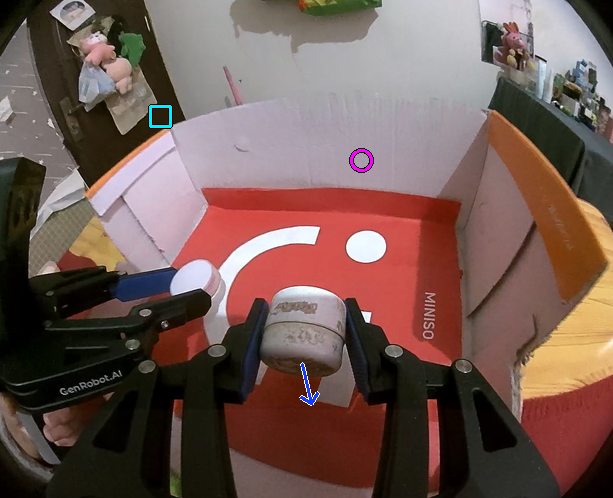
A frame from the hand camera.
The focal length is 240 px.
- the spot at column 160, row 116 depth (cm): 113.9
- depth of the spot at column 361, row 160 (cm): 16.6
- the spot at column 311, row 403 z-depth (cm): 11.8
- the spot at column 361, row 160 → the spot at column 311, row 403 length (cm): 16.8
